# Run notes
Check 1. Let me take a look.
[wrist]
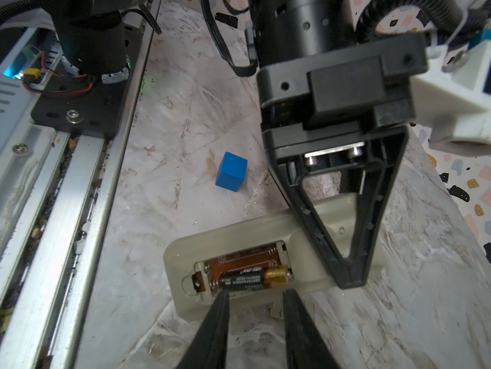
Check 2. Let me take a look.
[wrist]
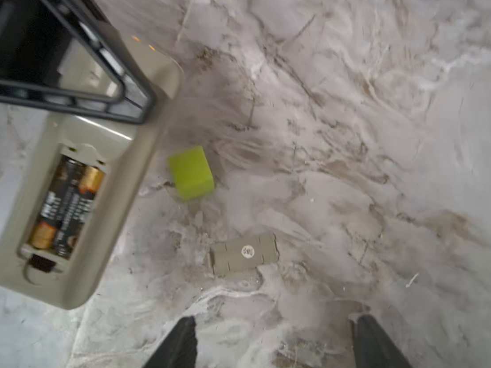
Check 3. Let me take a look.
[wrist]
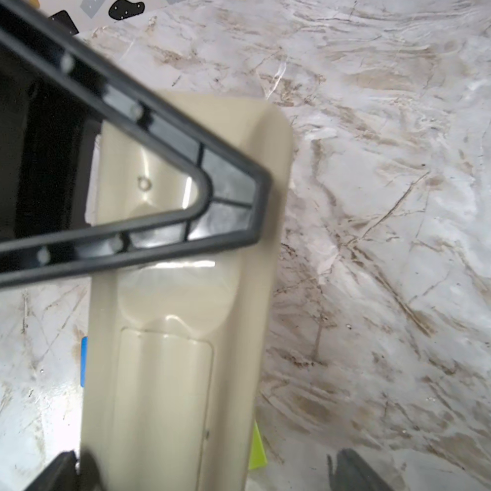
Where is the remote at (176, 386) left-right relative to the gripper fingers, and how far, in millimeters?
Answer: 6 left
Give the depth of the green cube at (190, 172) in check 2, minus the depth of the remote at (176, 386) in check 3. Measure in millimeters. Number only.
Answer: 163
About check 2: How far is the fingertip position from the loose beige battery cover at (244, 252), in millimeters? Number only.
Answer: 163
